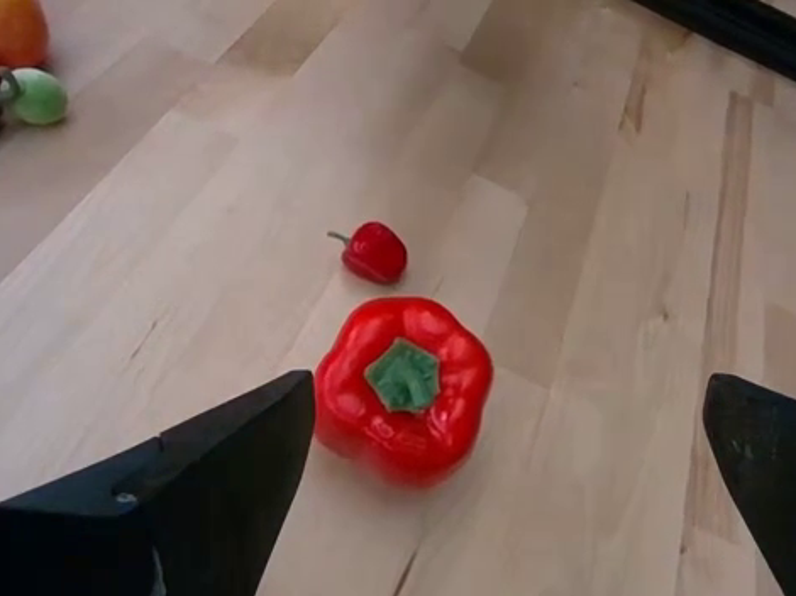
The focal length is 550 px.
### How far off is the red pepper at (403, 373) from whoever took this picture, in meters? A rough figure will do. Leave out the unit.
0.21

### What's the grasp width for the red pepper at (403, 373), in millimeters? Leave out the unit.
66

